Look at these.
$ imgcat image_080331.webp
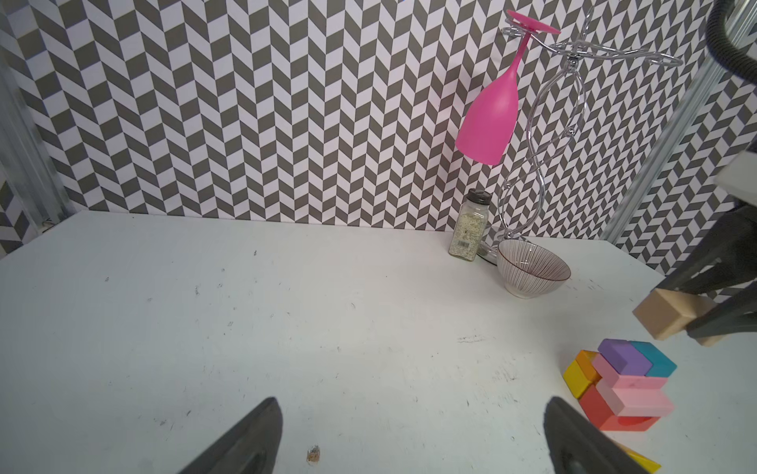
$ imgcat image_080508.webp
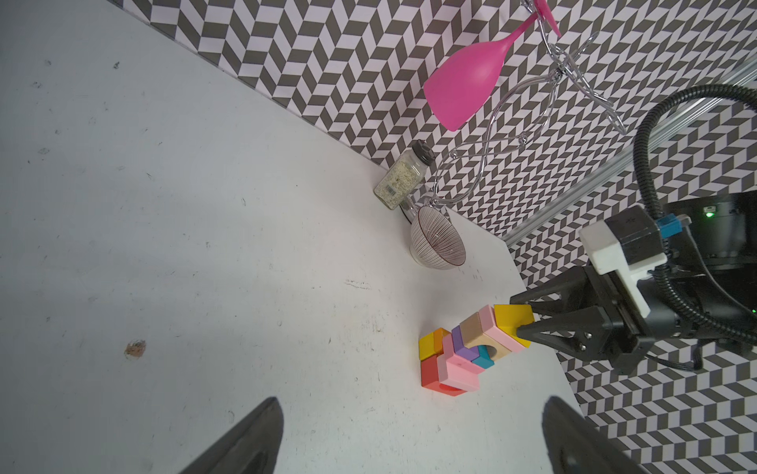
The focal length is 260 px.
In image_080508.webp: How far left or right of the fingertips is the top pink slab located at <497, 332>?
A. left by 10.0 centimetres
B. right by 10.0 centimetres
B
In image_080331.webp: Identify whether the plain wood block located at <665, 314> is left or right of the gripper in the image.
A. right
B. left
A
